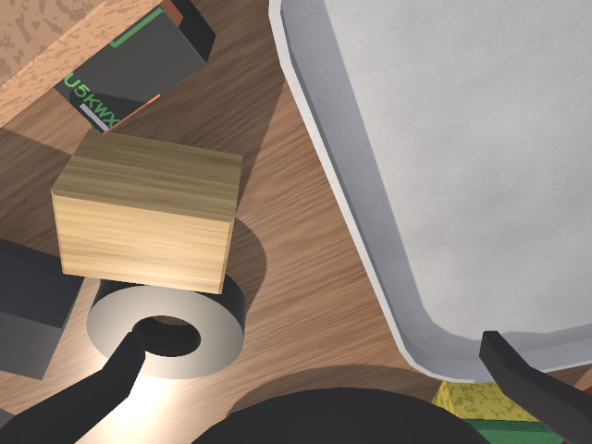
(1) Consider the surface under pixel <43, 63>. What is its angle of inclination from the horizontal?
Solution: 67 deg
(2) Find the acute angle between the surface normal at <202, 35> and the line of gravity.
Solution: 90 deg
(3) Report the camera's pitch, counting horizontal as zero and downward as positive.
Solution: 50 deg
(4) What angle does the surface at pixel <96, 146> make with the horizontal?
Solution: 90 deg
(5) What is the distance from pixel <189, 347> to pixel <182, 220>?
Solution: 10.6 cm
